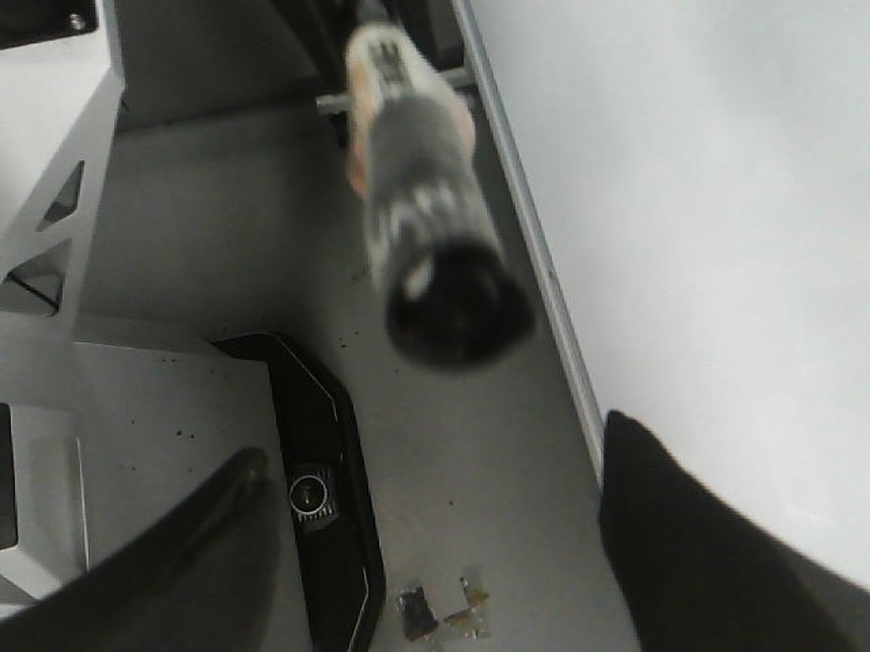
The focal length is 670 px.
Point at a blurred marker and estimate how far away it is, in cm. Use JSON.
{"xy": [428, 231], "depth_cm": 10.1}
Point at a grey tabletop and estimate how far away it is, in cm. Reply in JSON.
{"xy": [449, 463], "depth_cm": 108.5}
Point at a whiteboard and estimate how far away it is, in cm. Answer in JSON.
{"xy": [707, 204], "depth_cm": 36.1}
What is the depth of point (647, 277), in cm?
39.4
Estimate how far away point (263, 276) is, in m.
1.181
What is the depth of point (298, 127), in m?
1.275
